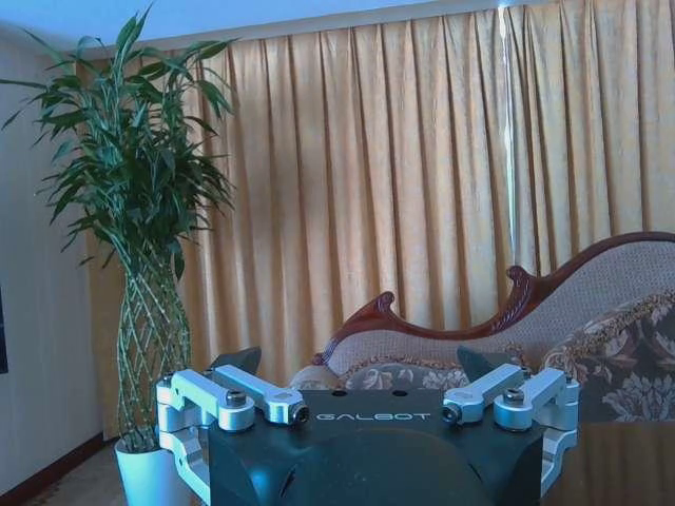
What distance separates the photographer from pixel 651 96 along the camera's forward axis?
220.4cm

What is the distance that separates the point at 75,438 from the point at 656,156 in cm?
357.8

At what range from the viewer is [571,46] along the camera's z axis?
7.370 feet

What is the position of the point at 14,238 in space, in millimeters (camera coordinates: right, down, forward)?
(-1623, -99, 2052)

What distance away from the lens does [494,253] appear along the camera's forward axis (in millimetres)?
2260

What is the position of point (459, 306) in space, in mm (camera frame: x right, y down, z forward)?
(670, 267, 2319)

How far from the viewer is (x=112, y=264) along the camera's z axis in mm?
2472

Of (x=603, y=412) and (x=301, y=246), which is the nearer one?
(x=603, y=412)

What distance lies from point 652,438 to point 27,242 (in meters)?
2.594

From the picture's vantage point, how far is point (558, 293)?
5.687ft

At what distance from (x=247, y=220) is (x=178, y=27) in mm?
1062

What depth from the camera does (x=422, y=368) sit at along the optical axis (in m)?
1.568

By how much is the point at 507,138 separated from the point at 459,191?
0.381 meters

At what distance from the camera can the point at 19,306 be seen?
2.061 m

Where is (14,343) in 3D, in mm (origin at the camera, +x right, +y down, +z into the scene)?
(-1586, 413, 2005)

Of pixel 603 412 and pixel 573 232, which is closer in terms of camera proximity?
pixel 603 412

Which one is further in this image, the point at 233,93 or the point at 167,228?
the point at 233,93

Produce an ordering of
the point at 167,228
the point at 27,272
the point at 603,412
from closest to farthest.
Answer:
the point at 603,412
the point at 167,228
the point at 27,272

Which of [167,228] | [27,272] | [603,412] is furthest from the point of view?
[27,272]

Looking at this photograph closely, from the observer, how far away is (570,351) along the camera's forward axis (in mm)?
1490

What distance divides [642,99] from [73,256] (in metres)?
3.299

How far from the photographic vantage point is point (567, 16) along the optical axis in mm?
2245

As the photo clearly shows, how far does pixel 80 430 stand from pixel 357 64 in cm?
264.7
